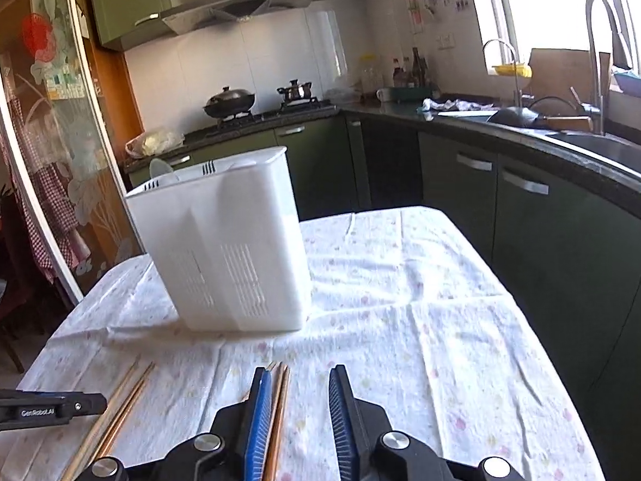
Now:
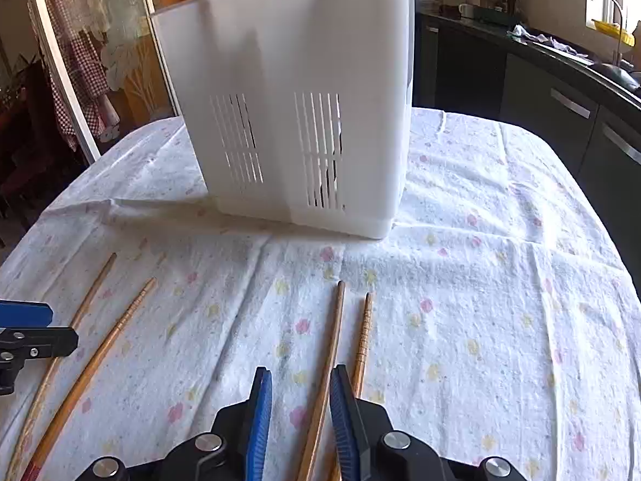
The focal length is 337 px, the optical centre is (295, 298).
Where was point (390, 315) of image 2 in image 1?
[306, 375]
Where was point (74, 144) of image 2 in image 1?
[52, 276]
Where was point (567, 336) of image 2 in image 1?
[442, 358]
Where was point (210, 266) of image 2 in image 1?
[188, 367]
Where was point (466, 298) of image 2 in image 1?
[359, 354]
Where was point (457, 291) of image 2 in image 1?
[353, 350]
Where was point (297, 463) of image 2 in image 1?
hidden
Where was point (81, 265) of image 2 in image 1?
[93, 376]
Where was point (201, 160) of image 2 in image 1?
[171, 295]
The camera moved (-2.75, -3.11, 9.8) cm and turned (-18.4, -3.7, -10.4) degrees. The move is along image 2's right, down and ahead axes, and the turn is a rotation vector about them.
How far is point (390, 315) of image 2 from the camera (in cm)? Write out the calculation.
Match in image 1: (306, 375)
Lens distortion: small
Without the rotation = (306, 375) rotated by (18.4, 3.7, 10.4) degrees = (323, 269)
Disparity in x = 323 - 390 = -67 px
Pixels from centre = 323 - 295 = 28 px
Depth = (focal length · move right - pixels from centre · move ahead) / disparity = (337 · (-2.75) - 28 · 9.8) / (-67) = (-926.75 - 274.4) / (-67) = -1201.15 / (-67) = 17.9 cm
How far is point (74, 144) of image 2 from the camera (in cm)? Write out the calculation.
Match in image 1: (52, 276)
Lens distortion: too large to triangulate
Estimated depth ≈ 113.5 cm
